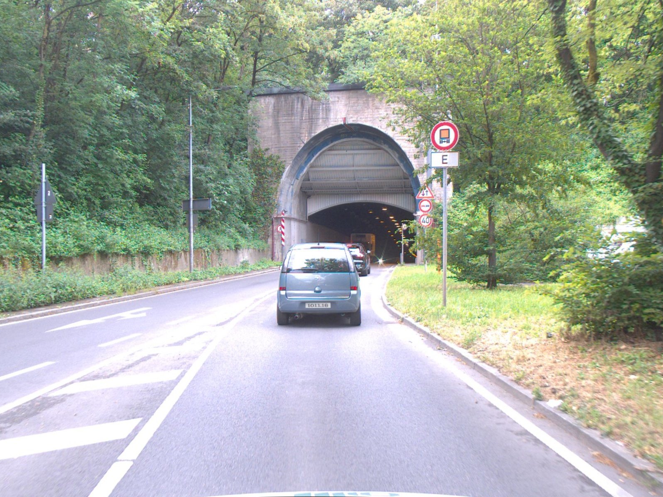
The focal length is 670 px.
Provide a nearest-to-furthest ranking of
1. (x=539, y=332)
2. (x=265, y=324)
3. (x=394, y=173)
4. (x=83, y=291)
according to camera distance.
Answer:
(x=539, y=332) < (x=265, y=324) < (x=83, y=291) < (x=394, y=173)

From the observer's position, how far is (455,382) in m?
7.88

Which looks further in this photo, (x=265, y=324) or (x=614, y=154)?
(x=265, y=324)

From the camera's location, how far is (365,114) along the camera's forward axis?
50179 millimetres

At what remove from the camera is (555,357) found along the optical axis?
8.05m

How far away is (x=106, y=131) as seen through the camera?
2534cm

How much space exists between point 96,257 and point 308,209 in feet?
126

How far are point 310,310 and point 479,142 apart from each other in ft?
33.3

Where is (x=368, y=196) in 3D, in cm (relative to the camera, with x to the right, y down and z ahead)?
(325, -443, 5950)

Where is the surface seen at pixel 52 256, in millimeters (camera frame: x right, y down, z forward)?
(-8159, 234, 19314)

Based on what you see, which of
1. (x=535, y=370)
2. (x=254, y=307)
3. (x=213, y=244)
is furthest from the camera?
(x=213, y=244)

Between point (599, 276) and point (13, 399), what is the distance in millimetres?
6752

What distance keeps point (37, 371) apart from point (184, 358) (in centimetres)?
191

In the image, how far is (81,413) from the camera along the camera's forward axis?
6.26 metres

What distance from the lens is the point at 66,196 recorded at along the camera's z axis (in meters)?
23.6

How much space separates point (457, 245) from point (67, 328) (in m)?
11.3

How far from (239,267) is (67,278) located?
2011cm

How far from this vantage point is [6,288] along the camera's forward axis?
15.5 meters

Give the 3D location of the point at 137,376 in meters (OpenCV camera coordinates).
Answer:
(-2.36, 1.49, 8.08)

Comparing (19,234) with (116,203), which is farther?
(116,203)

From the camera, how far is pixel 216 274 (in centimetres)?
3248

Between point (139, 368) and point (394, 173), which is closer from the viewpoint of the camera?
point (139, 368)

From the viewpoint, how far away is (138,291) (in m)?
21.1
